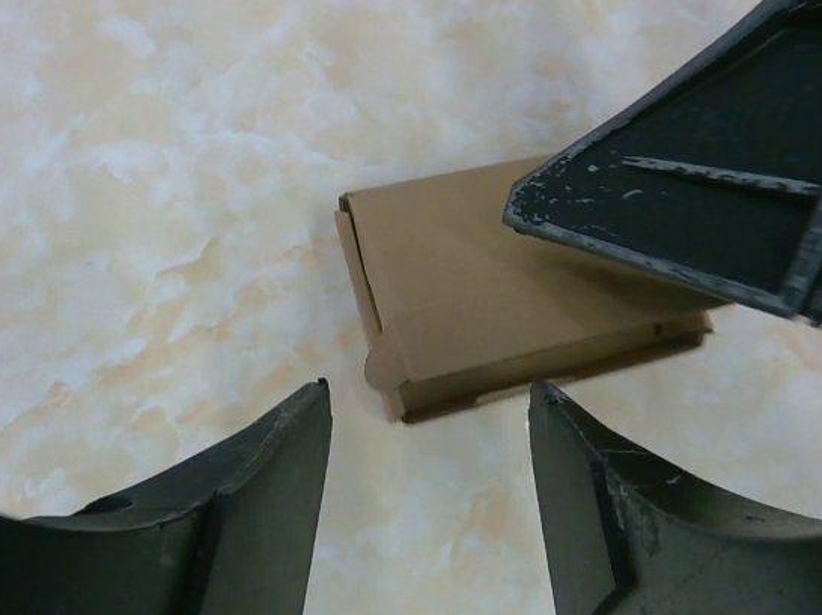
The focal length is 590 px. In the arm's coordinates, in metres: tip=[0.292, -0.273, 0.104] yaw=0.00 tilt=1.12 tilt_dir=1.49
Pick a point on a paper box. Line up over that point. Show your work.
Paper box: at (491, 298)
Going straight down, the gripper lands at: (393, 421)
Error right in the picture ≈ 0.018 m
Error up in the picture ≈ 0.027 m
Picture right, in the arm's axes = (cos(yaw), sin(yaw)) = (cos(0.00), sin(0.00)) = (1.000, 0.000)
Picture up, in the arm's axes = (-sin(yaw), cos(yaw)) = (0.000, 1.000)
Move = error right * picture right + error up * picture up = 0.018 * (1.000, 0.000) + 0.027 * (0.000, 1.000) = (0.018, 0.027) m
Target = tip + move = (0.292, -0.273) + (0.018, 0.027) = (0.310, -0.246) m
Distance to move = sqrt(0.018^2 + 0.027^2) = 0.032 m
Already lined up (within 0.02 m)? 0.032 >= 0.02, so no
